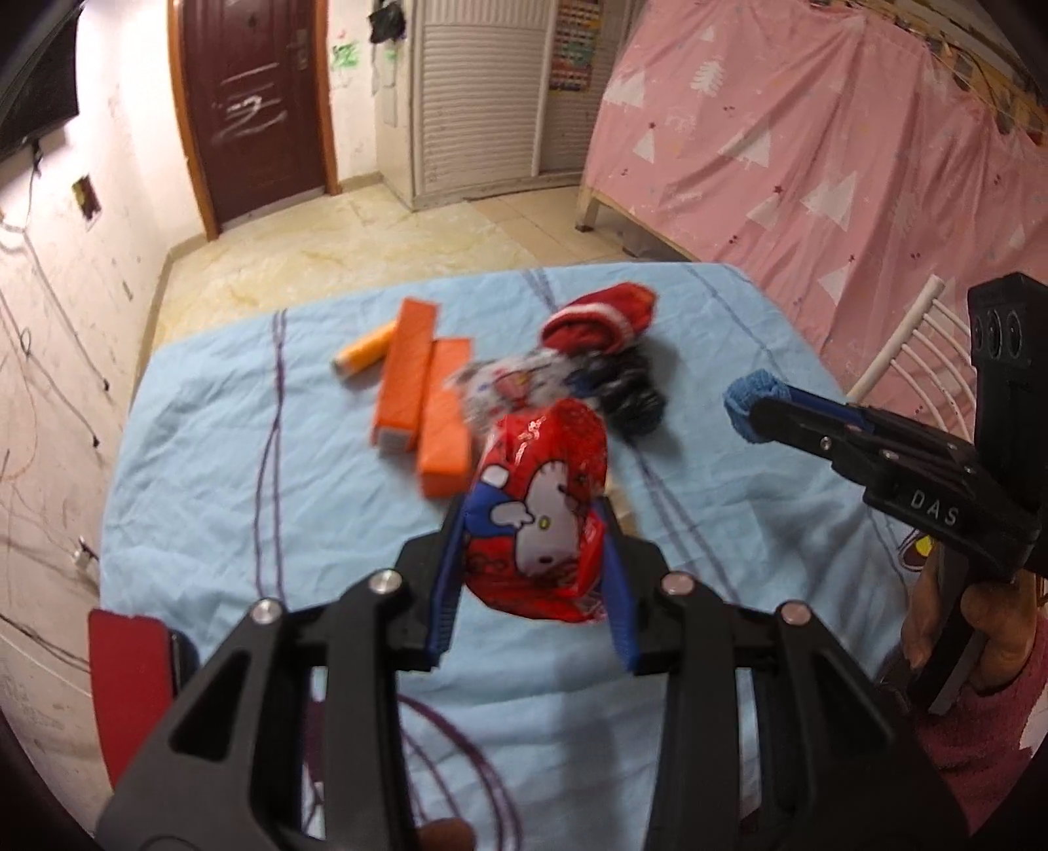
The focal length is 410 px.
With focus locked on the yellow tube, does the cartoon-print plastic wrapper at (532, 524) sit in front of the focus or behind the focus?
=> In front of the focus
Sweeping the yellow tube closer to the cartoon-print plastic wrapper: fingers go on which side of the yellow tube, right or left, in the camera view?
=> Left
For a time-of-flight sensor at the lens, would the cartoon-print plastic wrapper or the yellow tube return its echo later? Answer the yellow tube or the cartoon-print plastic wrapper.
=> The yellow tube
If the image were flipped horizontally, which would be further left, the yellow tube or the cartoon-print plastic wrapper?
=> The cartoon-print plastic wrapper
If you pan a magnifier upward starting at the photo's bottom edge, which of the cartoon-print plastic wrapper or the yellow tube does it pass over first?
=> The cartoon-print plastic wrapper
